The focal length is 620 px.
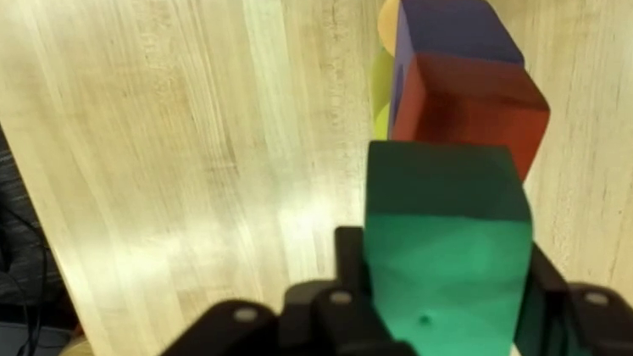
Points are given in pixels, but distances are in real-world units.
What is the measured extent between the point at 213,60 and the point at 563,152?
0.886 ft

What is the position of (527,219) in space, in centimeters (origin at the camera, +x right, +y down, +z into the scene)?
(4.7, 0.9, 13.8)

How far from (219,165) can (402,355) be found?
408 mm

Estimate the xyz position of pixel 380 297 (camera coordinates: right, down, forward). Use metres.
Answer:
(0.015, 0.029, 0.148)

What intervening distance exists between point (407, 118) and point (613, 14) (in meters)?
0.300

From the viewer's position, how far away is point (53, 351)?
173.6 centimetres

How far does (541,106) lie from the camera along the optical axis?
173 millimetres

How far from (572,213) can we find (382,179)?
15.59 inches

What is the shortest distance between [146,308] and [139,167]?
15.0 cm

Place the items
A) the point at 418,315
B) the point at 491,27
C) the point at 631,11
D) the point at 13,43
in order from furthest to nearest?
the point at 13,43 > the point at 631,11 > the point at 491,27 > the point at 418,315

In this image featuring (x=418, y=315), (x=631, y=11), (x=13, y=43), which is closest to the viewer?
(x=418, y=315)

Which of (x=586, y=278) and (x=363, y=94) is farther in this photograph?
(x=586, y=278)

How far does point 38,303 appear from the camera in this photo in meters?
1.768

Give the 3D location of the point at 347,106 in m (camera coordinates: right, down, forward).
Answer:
(0.023, -0.053, 0.463)

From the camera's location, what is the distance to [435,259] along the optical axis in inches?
5.61

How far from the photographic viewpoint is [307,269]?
0.539m

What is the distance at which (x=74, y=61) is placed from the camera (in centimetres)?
46.0

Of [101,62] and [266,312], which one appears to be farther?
[101,62]

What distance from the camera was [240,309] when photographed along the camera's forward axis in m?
0.117

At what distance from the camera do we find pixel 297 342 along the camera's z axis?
0.117 m

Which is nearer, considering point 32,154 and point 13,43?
point 13,43

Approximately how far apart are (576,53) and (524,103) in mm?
296

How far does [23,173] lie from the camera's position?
20.00 inches
